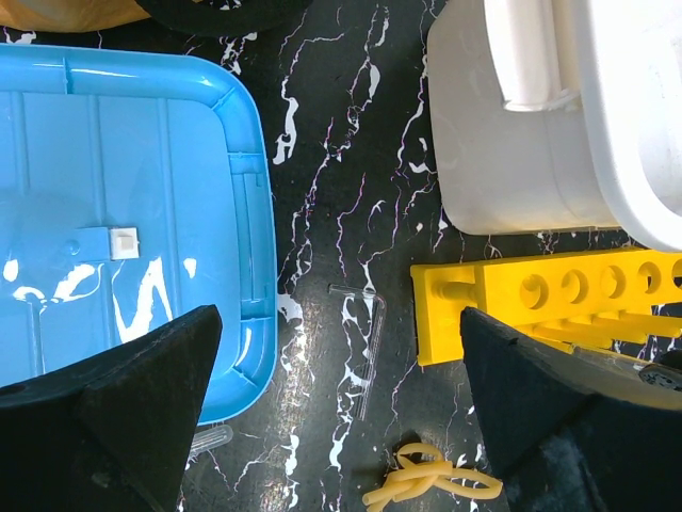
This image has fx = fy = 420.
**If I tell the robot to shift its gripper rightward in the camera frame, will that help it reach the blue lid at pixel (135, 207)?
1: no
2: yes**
1

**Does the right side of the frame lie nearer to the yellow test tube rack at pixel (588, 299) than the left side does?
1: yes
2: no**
1

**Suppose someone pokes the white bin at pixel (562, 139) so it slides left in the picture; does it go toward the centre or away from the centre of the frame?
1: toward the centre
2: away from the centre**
1

